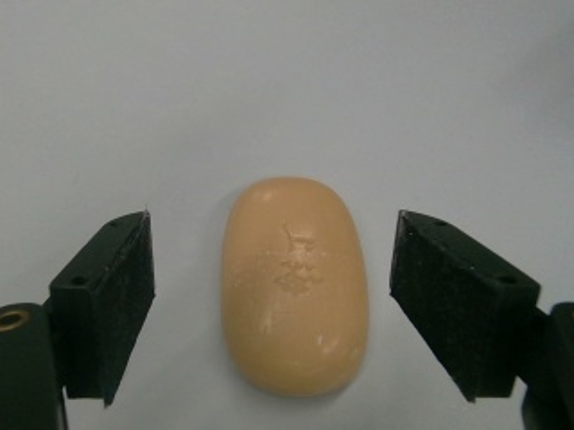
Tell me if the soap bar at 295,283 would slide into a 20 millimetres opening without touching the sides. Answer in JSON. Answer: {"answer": false}
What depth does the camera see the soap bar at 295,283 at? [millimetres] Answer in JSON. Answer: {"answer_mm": 147}
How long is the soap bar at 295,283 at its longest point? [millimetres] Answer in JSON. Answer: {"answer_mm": 88}
